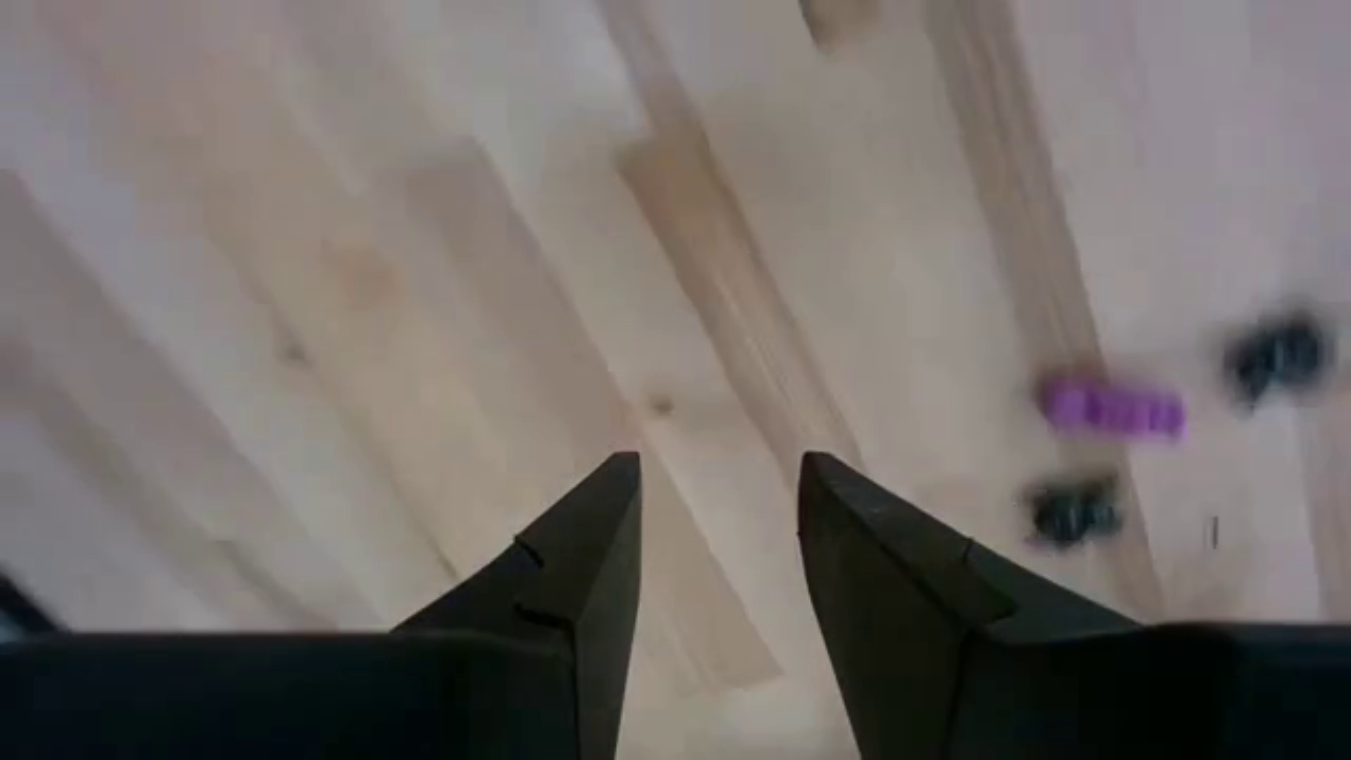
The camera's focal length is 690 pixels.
Width across the small black trinket at column 1077, row 516, please. I need it in inches. Just the number. -> 0.9
